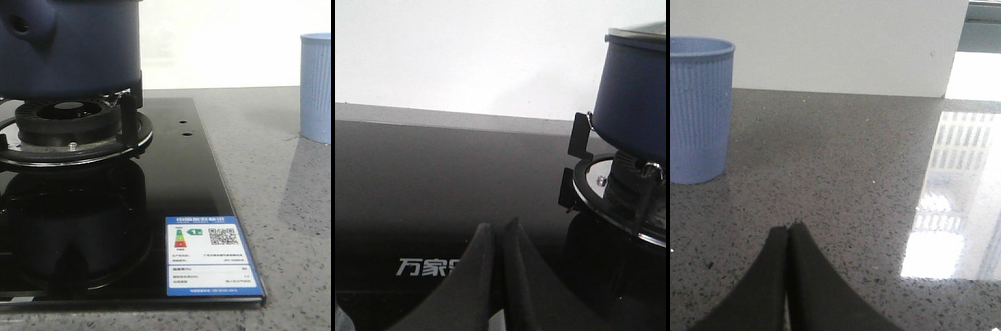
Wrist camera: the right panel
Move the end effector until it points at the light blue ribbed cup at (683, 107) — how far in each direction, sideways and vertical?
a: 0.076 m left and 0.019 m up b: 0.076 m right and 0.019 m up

a: 0.076 m left and 0.019 m up

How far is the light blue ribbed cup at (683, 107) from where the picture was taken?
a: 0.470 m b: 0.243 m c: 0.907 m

b: 0.243 m

